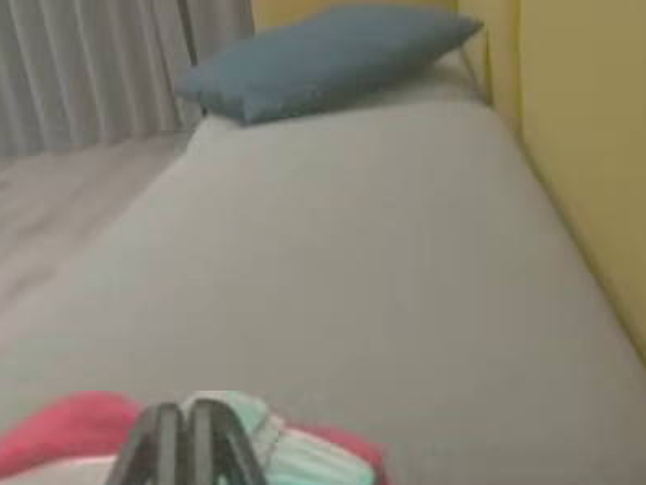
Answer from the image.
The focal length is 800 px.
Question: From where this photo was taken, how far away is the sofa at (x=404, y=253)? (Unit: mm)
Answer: Roughly 740 millimeters.

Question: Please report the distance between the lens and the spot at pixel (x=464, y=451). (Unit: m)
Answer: Roughly 0.468 meters.

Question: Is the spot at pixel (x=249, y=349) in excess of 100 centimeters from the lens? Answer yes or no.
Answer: No.

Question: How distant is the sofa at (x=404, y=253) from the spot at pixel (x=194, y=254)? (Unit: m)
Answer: Roughly 0.213 meters.

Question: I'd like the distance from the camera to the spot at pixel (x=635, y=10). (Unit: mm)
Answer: Roughly 697 millimeters.

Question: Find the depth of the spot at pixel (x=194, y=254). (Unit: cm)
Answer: Roughly 81.4 centimeters.

